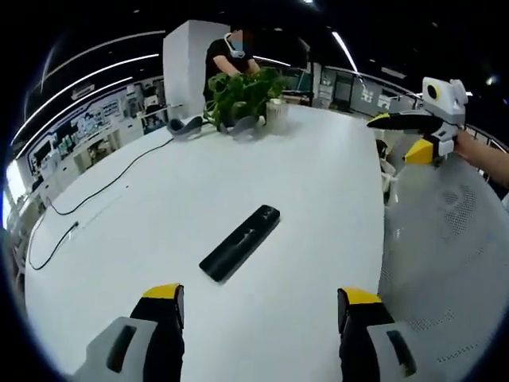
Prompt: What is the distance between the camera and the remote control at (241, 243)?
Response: Maybe 23.0 centimeters.

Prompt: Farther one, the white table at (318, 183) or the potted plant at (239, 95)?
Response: It would be the potted plant.

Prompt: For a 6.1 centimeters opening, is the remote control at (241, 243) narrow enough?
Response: Yes

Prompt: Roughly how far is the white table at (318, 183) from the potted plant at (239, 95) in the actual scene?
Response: Estimated: 44.9 centimeters.

